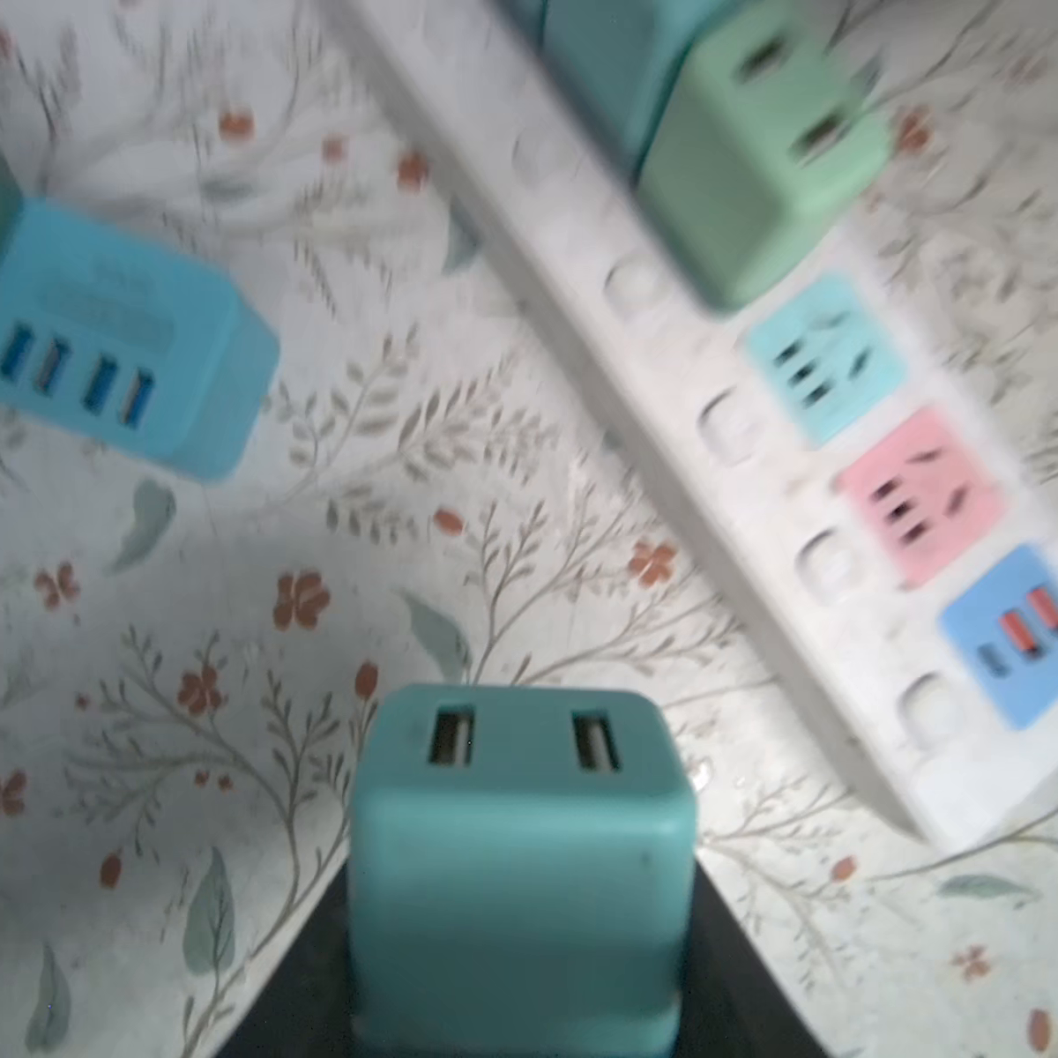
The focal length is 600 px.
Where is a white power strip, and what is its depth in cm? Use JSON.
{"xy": [849, 633], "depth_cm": 15.1}
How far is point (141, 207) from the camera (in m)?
0.182
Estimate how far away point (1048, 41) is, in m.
0.207
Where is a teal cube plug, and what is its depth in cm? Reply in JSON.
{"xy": [525, 817], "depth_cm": 6.4}
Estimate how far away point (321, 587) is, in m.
0.174
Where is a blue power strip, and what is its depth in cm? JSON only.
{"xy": [102, 332], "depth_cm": 14.7}
